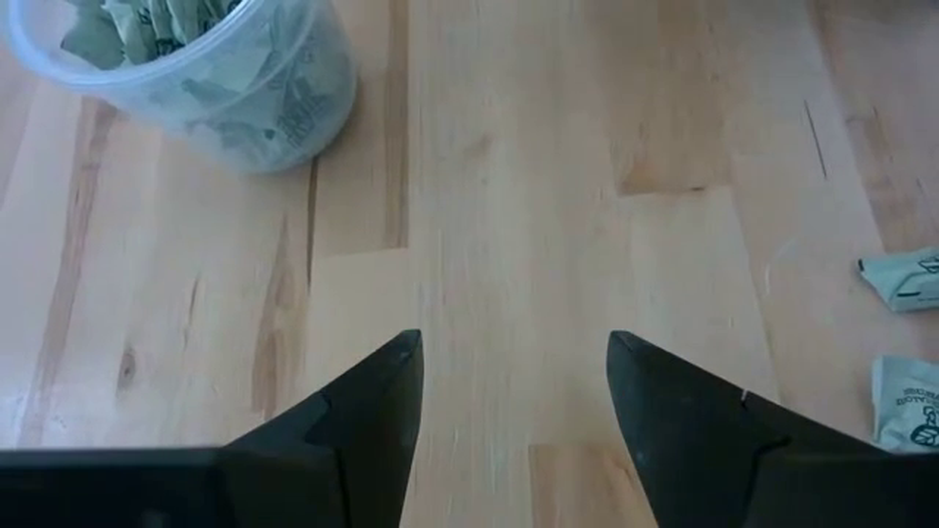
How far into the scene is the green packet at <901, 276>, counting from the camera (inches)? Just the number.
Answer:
6.3
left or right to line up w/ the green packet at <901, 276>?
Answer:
right
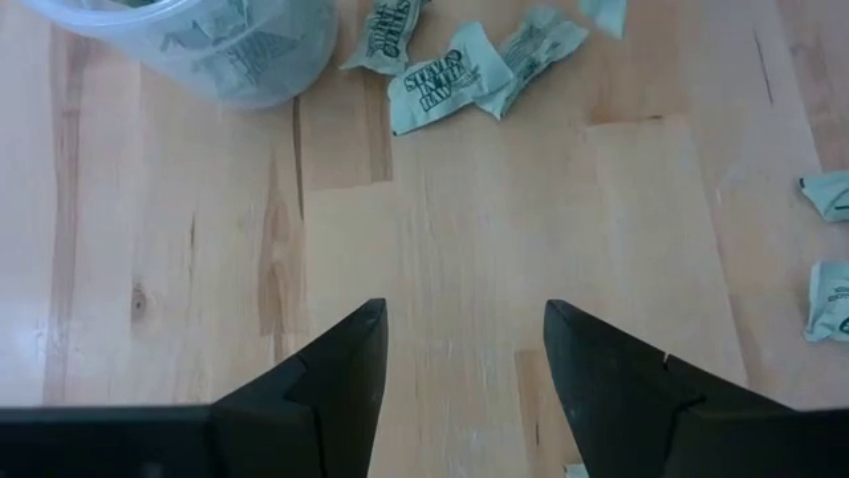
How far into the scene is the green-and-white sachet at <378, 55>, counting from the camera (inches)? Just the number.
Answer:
7.8
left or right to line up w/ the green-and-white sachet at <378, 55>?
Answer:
left
